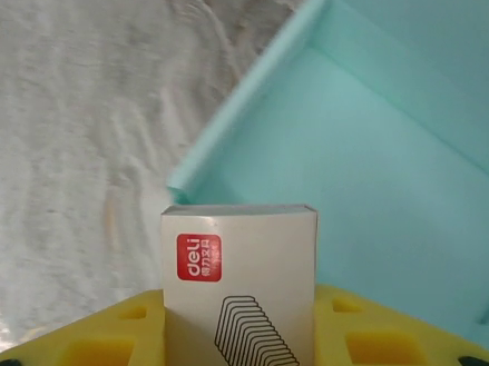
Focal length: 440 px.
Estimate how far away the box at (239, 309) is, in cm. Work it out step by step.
True span ≈ 2.7 cm
Opposite edges: (166, 309), (312, 309)
Span in pixels = 312 − 166 = 146 px
Depth = focal length × true span ÷ span in pixels = 440 × 2.7 ÷ 146 = 8.1 cm
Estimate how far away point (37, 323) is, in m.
0.180
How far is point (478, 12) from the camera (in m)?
0.135
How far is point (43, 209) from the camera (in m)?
0.188
